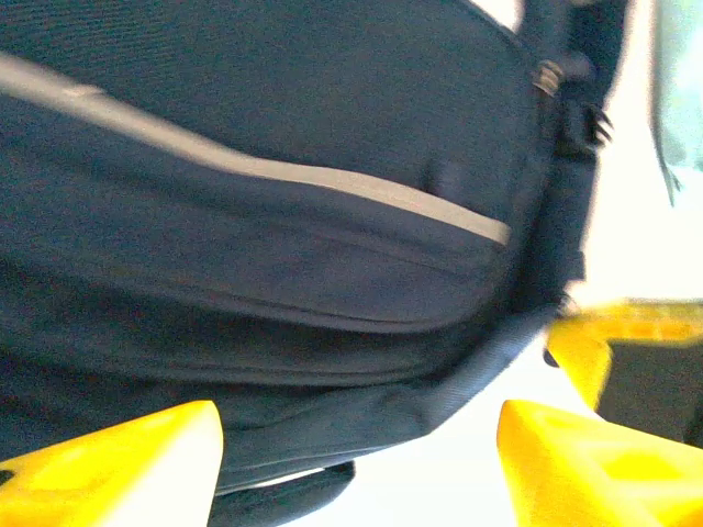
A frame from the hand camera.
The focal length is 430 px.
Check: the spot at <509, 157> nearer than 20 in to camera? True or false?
true
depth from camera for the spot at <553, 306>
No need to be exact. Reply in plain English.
The spot at <553, 306> is at a depth of 22 cm.
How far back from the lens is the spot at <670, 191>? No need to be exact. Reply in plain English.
Relative to the camera, the spot at <670, 191> sits at a depth of 44 cm.
